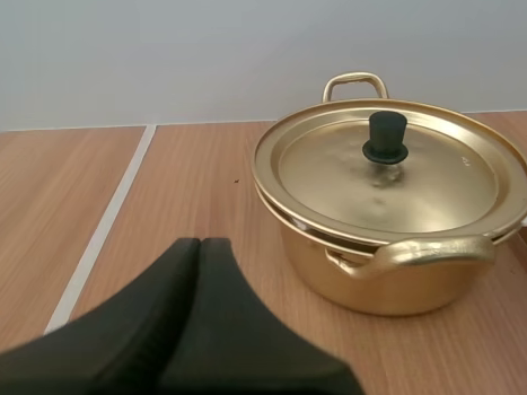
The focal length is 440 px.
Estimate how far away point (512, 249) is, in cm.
30.3
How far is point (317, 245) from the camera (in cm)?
23.8
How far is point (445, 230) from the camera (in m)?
0.222
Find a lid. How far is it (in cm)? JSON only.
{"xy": [430, 173], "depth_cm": 26.3}
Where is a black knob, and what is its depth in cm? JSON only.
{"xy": [385, 148], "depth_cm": 26.9}
